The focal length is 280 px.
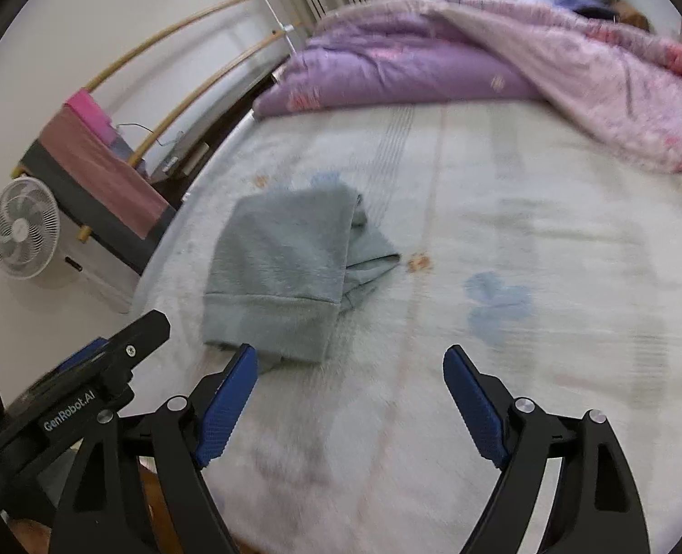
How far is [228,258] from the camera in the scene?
0.383 metres

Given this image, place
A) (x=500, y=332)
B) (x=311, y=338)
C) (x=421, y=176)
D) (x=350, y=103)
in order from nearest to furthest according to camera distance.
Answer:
(x=500, y=332) < (x=311, y=338) < (x=421, y=176) < (x=350, y=103)

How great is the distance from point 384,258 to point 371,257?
1.8cm

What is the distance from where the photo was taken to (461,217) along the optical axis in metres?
0.361

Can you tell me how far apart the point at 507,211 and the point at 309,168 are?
1.197ft

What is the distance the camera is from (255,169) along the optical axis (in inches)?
22.70

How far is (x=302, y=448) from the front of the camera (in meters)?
0.289

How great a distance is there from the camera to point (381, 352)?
0.317 meters

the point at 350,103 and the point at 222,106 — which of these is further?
the point at 222,106

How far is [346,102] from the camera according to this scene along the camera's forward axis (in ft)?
1.948

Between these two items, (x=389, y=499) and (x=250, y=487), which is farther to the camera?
(x=250, y=487)

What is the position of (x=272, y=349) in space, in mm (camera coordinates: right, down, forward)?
(-84, 88, 328)

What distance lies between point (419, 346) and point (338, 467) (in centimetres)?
17.1

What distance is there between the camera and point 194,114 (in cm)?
145.2

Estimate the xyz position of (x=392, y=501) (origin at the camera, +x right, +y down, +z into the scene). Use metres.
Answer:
(0.053, 0.241, 0.226)

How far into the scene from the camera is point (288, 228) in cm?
36.8

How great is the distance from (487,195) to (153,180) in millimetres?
1473

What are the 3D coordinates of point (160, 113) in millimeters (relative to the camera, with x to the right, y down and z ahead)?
(-1148, -1027, 1274)

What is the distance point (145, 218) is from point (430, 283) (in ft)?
4.190

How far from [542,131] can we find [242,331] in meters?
0.633

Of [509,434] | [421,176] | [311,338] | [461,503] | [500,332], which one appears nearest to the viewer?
[509,434]

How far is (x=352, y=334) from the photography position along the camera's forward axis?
33.8 centimetres

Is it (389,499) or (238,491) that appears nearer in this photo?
(389,499)
